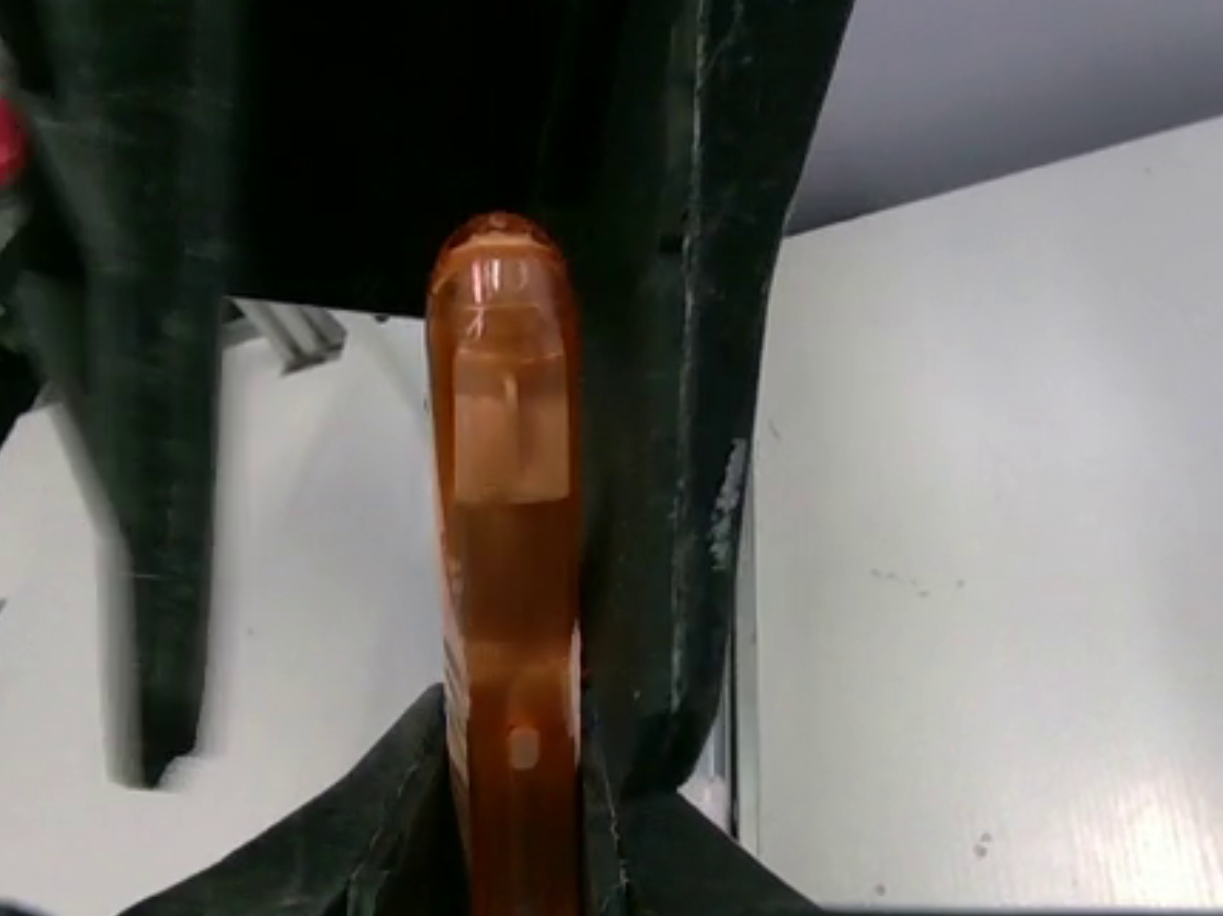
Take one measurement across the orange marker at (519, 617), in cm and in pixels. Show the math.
Physical span ≈ 1.4 cm
Edges: (446, 619), (580, 617)
Span in the image = sqrt((580 - 446)^2 + (619 - 617)^2) = 134 px
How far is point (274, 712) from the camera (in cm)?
59.1
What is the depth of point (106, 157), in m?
0.096
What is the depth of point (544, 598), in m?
0.107
